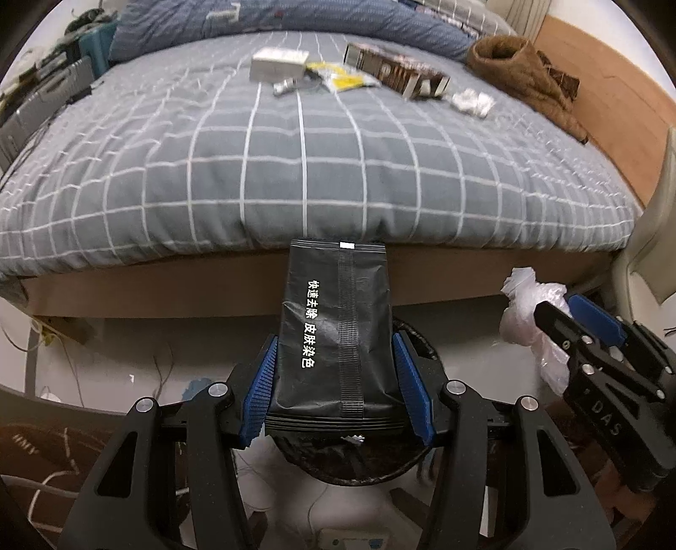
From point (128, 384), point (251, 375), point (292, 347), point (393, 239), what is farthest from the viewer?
point (128, 384)

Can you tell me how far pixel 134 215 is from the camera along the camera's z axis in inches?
6.85

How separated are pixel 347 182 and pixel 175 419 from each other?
194 mm

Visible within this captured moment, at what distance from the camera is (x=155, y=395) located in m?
0.51

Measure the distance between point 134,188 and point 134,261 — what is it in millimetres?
76

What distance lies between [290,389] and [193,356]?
61.1 centimetres

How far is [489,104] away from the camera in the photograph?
30.1cm

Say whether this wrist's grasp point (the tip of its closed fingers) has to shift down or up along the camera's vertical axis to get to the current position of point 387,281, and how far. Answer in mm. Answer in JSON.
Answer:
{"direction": "up", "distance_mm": 33}

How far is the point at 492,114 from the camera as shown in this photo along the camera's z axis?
0.35 meters

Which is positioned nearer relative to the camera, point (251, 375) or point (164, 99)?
point (251, 375)

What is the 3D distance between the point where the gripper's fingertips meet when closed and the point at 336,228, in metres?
0.11

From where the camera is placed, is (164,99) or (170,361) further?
(170,361)

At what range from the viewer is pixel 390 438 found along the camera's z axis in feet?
1.36

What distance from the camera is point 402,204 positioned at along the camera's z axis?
8.26 inches

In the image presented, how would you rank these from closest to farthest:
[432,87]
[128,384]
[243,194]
[243,194] → [432,87] → [128,384]

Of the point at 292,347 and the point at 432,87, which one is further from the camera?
the point at 432,87

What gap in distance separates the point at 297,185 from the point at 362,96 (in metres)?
0.19

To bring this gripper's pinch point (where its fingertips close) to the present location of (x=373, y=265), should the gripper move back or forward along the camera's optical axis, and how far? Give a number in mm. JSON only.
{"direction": "forward", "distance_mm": 24}

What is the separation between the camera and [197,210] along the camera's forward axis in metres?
0.18

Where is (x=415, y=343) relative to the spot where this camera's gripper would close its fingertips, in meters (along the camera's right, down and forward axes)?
(0.131, 0.072, 0.273)

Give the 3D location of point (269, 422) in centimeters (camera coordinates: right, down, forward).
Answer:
(-2.7, 5.9, 9.3)

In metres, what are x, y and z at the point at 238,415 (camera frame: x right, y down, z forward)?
(-0.029, 0.041, 0.066)

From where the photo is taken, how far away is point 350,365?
4.44 inches

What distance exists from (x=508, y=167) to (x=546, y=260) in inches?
9.40

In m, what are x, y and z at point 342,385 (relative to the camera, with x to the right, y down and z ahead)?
(0.003, 0.046, 0.106)

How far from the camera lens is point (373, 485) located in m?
0.48

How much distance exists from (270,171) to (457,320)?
2.311ft
